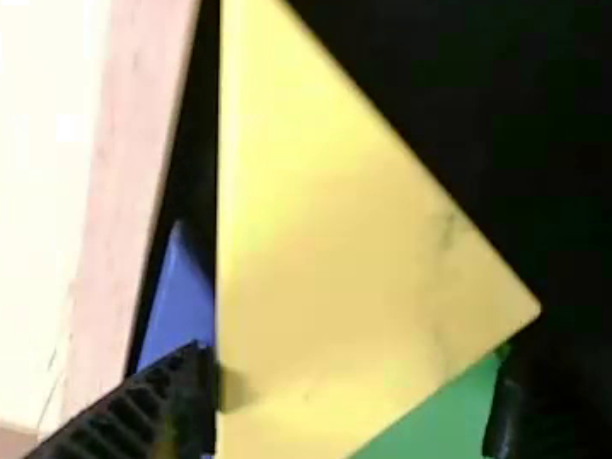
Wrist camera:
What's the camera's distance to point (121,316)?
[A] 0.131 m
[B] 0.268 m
A

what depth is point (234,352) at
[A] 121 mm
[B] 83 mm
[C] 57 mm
A

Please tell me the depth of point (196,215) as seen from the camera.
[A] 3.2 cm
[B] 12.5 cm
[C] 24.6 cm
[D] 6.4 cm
B

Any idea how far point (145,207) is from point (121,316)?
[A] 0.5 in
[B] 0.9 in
B

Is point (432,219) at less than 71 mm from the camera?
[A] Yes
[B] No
B

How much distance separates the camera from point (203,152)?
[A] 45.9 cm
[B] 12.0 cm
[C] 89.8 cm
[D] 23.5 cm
B

